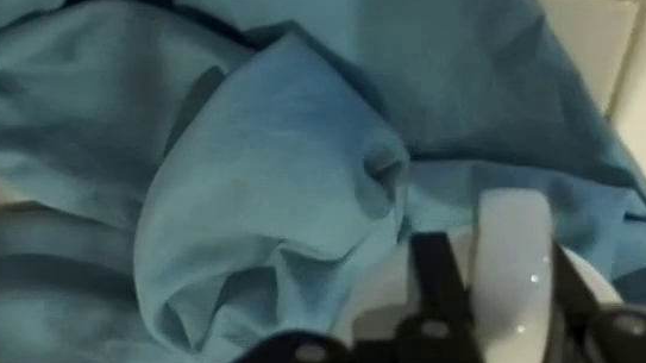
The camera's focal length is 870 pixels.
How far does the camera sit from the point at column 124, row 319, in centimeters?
The camera is 35.8 centimeters from the point at column 124, row 319.
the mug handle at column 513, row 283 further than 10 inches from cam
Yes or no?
No.
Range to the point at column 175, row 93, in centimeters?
I'd say 31.4 centimeters.
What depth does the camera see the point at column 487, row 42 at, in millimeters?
I'd estimate 293 millimeters.
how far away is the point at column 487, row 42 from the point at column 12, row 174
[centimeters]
Around 18.9 centimeters.
